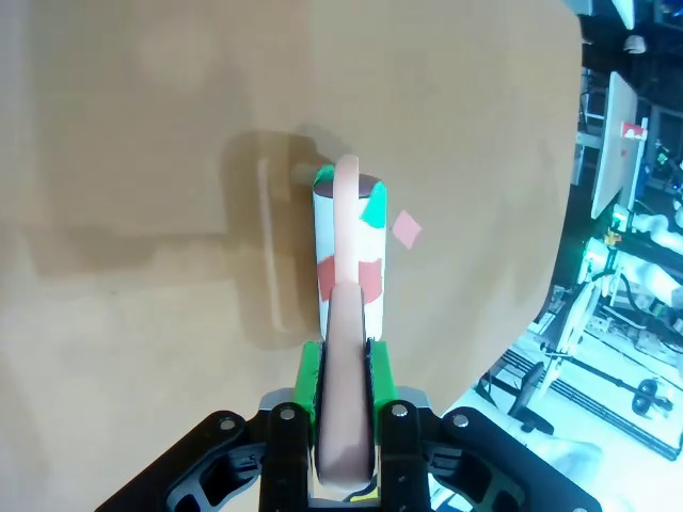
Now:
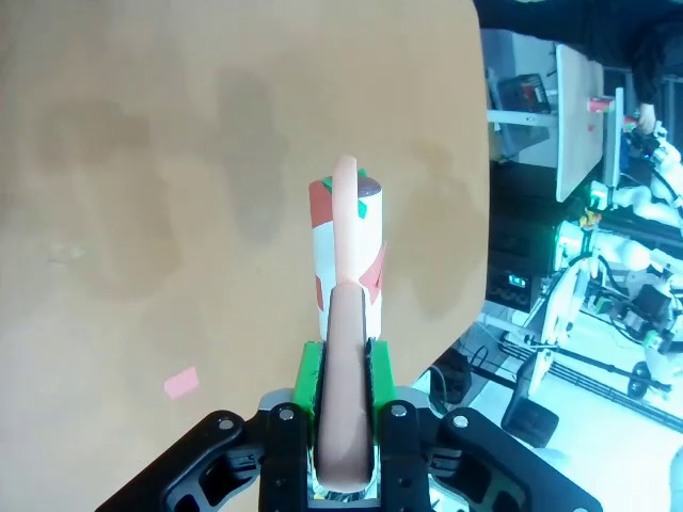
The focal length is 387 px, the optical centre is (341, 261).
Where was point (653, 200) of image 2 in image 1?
[672, 229]
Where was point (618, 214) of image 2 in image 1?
[638, 238]
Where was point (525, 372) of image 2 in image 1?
[531, 379]
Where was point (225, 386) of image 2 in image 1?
[392, 348]
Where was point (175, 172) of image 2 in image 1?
[416, 123]
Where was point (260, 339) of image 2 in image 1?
[427, 303]
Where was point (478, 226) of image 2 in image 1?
[557, 228]
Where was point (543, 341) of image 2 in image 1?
[558, 350]
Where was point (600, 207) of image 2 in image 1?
[620, 229]
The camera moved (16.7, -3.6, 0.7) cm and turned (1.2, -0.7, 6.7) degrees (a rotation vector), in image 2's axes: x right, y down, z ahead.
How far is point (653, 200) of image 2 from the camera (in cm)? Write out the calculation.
Match in image 1: (672, 229)
Lens distortion: too large to triangulate
Depth ≈ 166.1 cm
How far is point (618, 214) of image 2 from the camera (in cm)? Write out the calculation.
Match in image 1: (638, 238)
Lens distortion: too large to triangulate
Depth ≈ 179.4 cm
